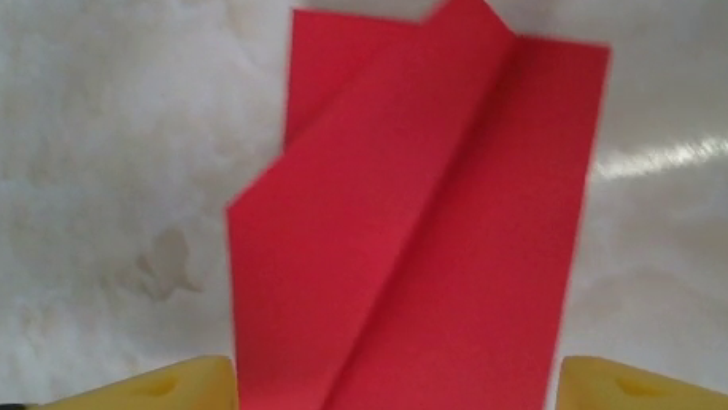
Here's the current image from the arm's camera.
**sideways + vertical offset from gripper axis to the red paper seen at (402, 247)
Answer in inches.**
right: 0.1 and down: 0.9

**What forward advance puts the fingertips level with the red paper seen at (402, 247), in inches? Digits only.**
2.8

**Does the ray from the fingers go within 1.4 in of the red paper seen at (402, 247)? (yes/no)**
yes

